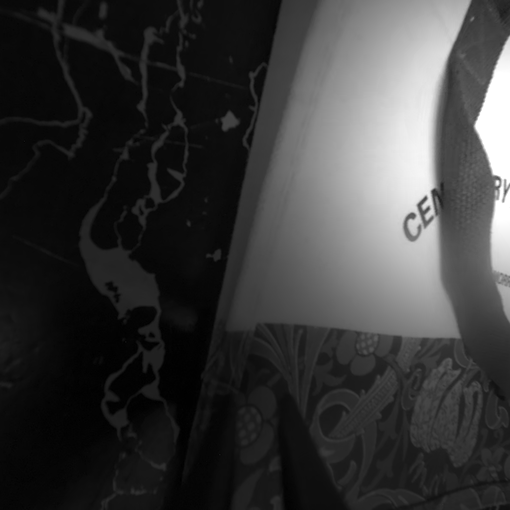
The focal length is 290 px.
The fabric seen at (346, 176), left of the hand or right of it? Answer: right
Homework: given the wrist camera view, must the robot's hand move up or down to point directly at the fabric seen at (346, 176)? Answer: up
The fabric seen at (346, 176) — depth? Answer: around 4 inches
